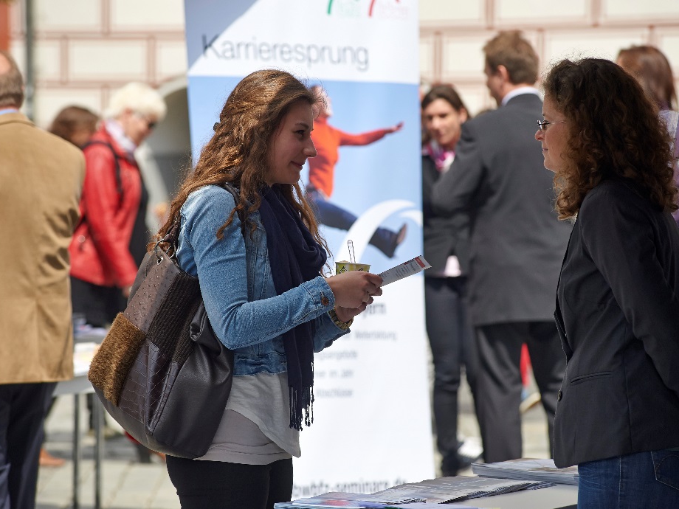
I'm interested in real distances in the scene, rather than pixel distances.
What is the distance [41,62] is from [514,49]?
12028 millimetres

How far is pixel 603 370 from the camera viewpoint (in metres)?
3.96

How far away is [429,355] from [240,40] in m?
10.2

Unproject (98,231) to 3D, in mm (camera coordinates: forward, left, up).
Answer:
(11253, 1378, 133)

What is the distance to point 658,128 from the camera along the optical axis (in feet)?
13.9

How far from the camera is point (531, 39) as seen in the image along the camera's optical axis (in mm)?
19939

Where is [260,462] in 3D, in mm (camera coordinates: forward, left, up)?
(4560, 182, -482)

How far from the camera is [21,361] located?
23.0 feet

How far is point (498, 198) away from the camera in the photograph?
923 centimetres

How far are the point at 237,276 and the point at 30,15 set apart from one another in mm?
16600

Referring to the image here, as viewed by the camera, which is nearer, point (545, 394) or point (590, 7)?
point (545, 394)

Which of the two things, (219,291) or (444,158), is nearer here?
(219,291)

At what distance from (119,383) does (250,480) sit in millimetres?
380

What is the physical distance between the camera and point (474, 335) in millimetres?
9464

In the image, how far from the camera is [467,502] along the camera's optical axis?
14.3 ft

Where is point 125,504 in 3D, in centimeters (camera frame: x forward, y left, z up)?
(1001, 109, -127)

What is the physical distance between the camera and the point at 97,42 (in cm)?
2064

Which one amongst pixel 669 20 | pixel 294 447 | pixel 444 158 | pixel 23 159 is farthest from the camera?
pixel 669 20

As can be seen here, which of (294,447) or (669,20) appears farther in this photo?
(669,20)

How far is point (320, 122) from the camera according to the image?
800 cm

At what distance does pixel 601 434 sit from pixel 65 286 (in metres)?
3.84

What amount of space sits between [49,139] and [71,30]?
44.3 ft

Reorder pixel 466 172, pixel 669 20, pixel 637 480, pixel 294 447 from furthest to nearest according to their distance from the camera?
pixel 669 20 > pixel 466 172 > pixel 294 447 > pixel 637 480
